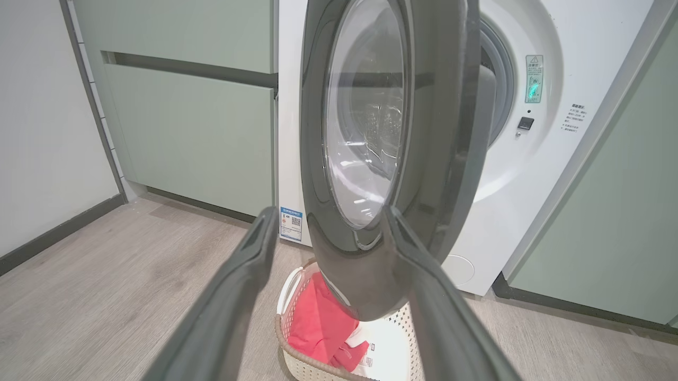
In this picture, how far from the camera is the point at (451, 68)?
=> 124 mm
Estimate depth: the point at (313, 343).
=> 480 mm
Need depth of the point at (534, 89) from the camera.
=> 451 mm
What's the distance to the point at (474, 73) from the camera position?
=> 121 mm
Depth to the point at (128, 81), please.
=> 679 mm
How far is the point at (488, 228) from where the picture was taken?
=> 584 mm
